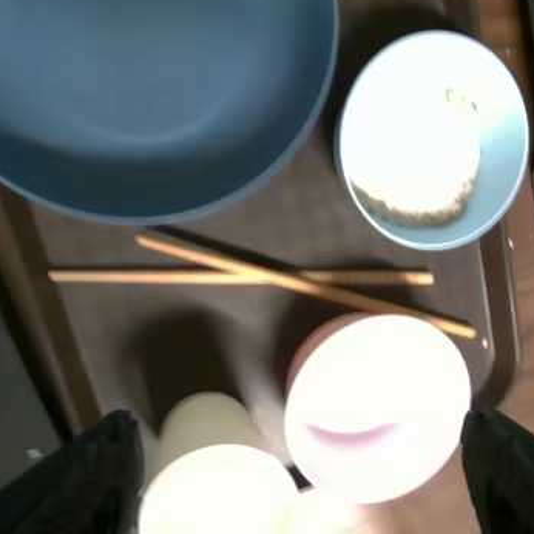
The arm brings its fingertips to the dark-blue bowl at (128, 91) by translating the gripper 9.5 centimetres to the left, 3.2 centimetres up and 22.1 centimetres forward.
